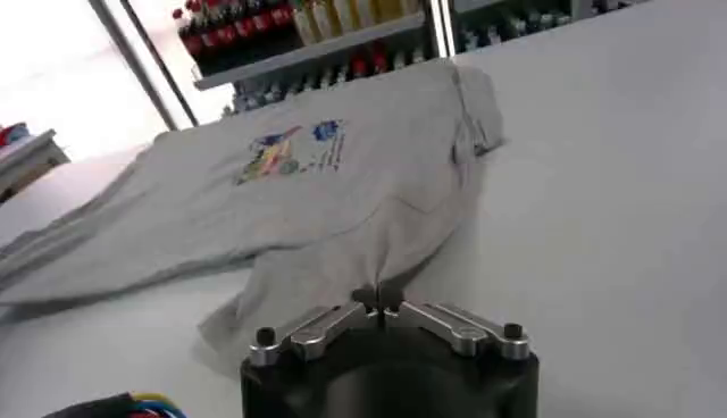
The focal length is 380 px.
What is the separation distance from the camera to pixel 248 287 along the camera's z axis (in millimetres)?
294

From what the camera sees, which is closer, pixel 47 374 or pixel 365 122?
pixel 47 374

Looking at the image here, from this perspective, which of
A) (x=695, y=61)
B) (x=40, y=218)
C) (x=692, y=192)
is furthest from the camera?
(x=40, y=218)

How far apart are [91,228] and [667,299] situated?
596 mm

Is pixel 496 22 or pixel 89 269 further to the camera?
pixel 496 22

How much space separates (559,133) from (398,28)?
1.059 metres

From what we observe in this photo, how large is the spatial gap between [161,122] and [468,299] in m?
2.499

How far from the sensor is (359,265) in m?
0.285

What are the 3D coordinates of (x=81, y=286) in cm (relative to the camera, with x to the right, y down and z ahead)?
(-29.2, 7.1, 37.9)

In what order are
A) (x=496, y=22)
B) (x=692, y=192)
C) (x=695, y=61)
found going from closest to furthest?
(x=692, y=192)
(x=695, y=61)
(x=496, y=22)

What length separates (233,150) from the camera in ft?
1.826

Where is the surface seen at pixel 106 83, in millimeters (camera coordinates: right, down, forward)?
(-1512, -767, 2150)

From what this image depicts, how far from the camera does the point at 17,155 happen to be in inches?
43.03

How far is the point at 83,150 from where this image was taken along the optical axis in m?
2.449

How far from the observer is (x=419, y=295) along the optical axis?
0.256 m

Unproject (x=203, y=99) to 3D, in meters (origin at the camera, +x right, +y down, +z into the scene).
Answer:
(-0.936, -0.666, 2.135)

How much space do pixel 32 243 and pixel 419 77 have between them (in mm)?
582

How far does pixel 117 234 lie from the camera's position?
1.489ft

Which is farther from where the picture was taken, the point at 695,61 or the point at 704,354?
the point at 695,61

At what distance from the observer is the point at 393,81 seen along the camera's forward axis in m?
0.591

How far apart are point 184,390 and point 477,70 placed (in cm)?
49.4

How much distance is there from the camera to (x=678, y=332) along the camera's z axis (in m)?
0.190

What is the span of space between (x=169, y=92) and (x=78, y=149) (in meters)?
0.869
